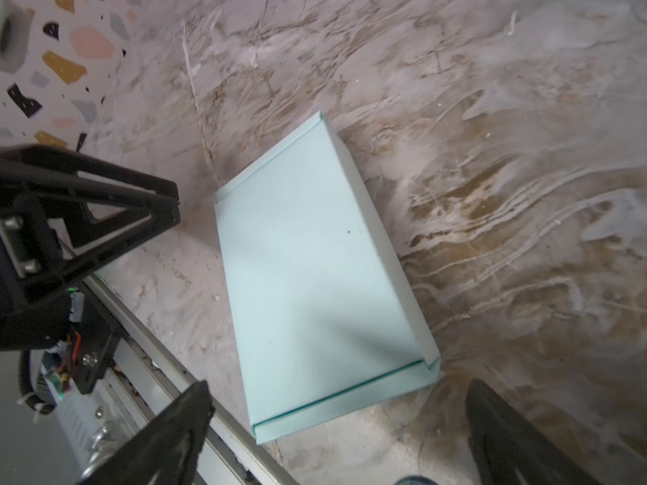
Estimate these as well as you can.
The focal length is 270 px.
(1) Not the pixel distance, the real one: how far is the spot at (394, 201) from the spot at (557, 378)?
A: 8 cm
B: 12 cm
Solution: B
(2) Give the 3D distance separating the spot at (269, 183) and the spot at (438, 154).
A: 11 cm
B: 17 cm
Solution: A
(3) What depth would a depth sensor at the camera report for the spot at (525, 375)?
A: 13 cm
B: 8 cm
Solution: A
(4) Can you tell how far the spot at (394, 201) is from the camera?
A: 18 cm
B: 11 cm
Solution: A
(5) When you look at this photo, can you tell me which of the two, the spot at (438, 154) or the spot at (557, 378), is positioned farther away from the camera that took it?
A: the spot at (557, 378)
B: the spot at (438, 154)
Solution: B
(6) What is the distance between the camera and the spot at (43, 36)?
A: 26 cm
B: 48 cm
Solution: B
